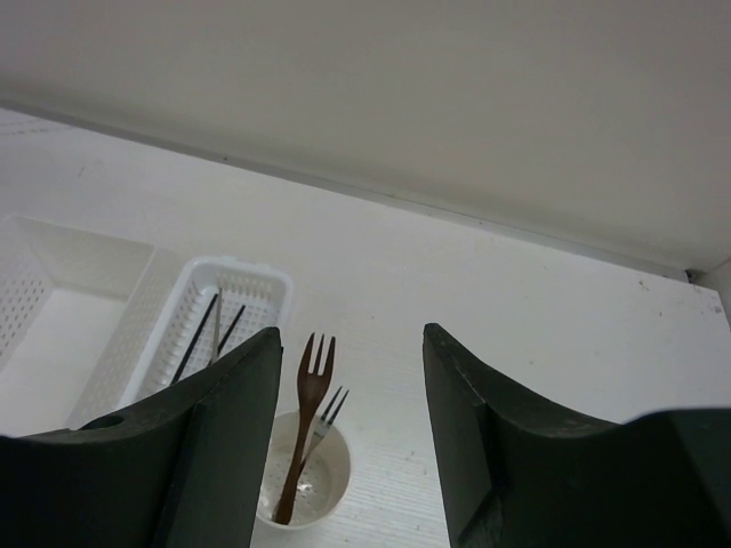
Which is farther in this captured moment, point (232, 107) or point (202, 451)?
point (232, 107)

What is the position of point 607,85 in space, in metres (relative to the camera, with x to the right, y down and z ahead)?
(0.229, -0.184, 0.427)

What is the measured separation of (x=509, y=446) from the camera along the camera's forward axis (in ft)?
0.187

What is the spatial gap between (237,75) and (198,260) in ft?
0.701

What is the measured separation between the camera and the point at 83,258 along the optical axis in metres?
0.384

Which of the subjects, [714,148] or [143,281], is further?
[714,148]

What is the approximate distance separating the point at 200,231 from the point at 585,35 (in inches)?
16.57

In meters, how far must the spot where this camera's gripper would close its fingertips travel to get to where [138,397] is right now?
0.284

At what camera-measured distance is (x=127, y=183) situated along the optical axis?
513 mm

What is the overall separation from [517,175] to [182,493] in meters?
0.534

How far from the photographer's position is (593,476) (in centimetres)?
4.3

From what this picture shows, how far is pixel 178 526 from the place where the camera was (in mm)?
68

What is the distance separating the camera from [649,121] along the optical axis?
45.1cm

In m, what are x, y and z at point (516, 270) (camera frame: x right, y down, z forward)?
(0.179, -0.009, 0.541)

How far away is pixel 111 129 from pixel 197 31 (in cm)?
19.7

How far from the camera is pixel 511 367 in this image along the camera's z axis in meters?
0.466

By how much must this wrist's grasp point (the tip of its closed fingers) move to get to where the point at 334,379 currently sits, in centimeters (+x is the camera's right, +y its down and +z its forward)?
(-2.6, 7.7, 27.6)

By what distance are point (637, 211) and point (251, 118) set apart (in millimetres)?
482

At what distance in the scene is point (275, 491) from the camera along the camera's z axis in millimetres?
361

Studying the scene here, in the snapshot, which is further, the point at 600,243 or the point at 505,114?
the point at 600,243

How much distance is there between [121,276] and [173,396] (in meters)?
0.363

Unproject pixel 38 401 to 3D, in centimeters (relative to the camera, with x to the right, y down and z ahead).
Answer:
(-27.2, 10.3, 36.8)

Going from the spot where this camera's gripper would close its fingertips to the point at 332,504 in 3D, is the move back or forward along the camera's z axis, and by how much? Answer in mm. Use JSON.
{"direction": "forward", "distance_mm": 171}

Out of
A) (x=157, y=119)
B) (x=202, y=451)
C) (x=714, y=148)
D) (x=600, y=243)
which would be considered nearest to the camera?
(x=202, y=451)

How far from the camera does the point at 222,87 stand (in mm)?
502

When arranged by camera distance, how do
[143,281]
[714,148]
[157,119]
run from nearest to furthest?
[143,281] < [714,148] < [157,119]

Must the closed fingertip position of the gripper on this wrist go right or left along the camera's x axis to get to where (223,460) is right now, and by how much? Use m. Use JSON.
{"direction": "left", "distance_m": 0.023}
